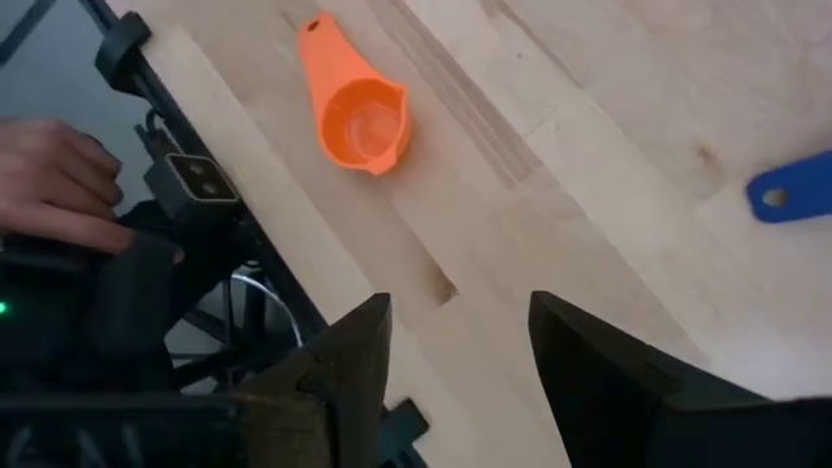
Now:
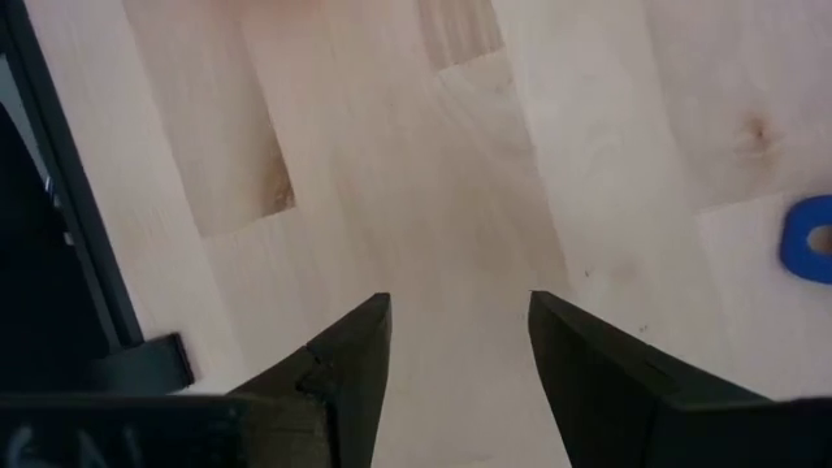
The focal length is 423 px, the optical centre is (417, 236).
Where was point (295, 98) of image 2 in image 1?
[436, 232]
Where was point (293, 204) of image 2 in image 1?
[456, 293]
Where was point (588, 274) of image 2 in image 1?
[647, 268]
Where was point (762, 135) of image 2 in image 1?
[708, 156]
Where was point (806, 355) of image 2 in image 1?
[805, 266]
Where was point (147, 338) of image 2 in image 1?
[390, 408]
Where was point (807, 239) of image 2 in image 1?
[764, 199]
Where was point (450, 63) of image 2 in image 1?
[517, 182]
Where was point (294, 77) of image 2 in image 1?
[432, 221]
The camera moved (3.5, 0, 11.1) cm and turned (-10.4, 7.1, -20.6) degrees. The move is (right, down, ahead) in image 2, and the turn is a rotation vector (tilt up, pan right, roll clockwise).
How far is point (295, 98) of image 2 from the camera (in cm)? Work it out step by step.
Match in image 1: (436, 232)
Lens distortion: small
Corrected for the turn = (436, 232) rotated by (10.4, -7.1, 20.6) degrees = (398, 153)
Shift in x = 398 - 295 = 103 px
Pixels from centre = 398 - 417 = -19 px
Depth = (focal length · move right - pixels from centre · move ahead) / shift = (423 · 3.5 - (-19) · 11.1) / 103 = (1480.5 - (-210.9)) / 103 = 1691.4 / 103 = 16.4 cm
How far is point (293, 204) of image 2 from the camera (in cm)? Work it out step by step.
Match in image 1: (456, 293)
Lens distortion: small
Corrected for the turn = (456, 293) rotated by (10.4, -7.1, 20.6) degrees = (396, 218)
Shift in x = 396 - 293 = 103 px
Pixels from centre = 396 - 417 = -21 px
Depth = (focal length · move right - pixels from centre · move ahead) / shift = (423 · 3.5 - (-21) · 11.1) / 103 = (1480.5 - (-233.1)) / 103 = 1713.6 / 103 = 16.6 cm
